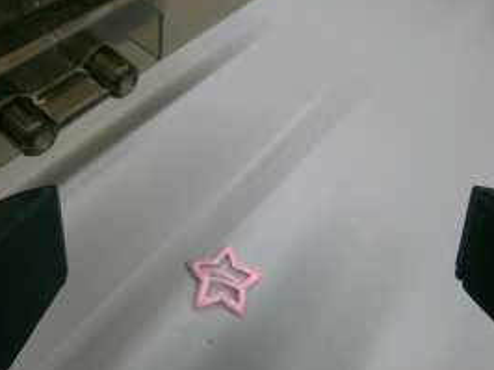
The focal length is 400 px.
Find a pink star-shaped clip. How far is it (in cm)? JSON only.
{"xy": [223, 281], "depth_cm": 15.8}
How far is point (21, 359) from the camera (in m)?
0.139
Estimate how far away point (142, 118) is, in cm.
20.2
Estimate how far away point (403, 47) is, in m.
0.253
